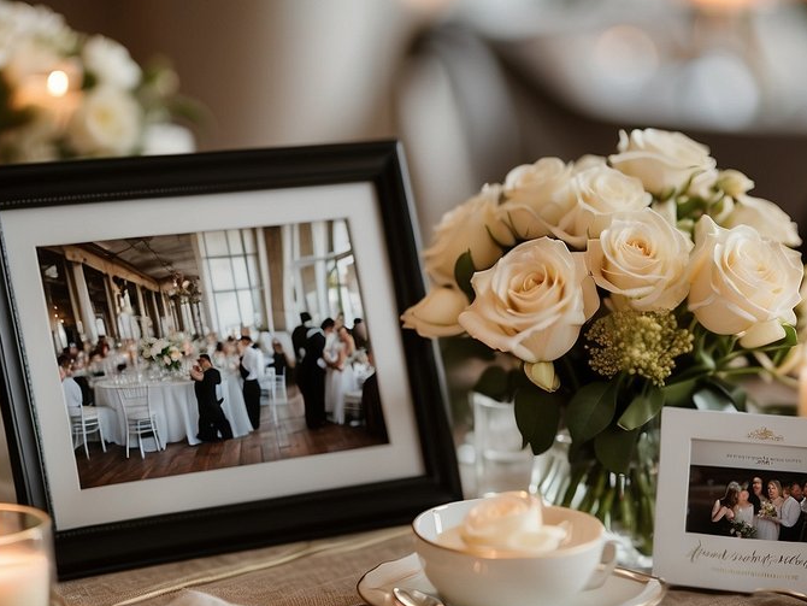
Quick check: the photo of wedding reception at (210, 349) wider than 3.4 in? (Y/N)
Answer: Y
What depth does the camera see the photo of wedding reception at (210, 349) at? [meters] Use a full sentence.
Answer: The photo of wedding reception at (210, 349) appears at a camera distance of 1.275 m.
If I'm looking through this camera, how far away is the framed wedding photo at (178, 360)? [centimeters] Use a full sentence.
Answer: The framed wedding photo at (178, 360) appears at a camera distance of 127.0 cm.
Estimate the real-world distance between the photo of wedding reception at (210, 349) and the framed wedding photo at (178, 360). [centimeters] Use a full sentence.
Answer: The distance from the photo of wedding reception at (210, 349) to the framed wedding photo at (178, 360) is 1.8 cm.
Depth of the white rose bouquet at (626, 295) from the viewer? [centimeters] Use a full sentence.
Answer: The z-distance from the camera to the white rose bouquet at (626, 295) is 119.5 cm.
